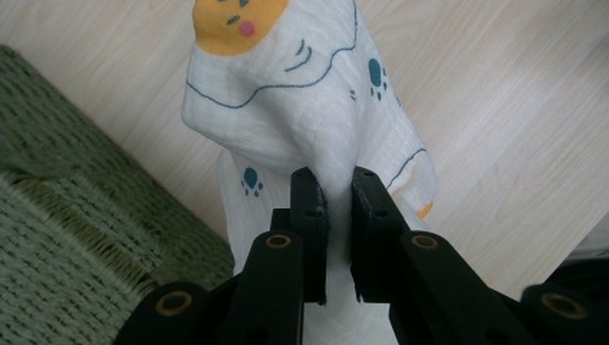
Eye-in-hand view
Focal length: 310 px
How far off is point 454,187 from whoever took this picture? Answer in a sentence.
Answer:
From the viewpoint of this photo, point 454,187 is 10.7 inches away.
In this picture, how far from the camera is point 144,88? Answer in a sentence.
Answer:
The range from the camera to point 144,88 is 10.5 inches.
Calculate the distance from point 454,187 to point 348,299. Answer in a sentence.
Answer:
Measured in 3D, the distance from point 454,187 to point 348,299 is 8.4 inches.
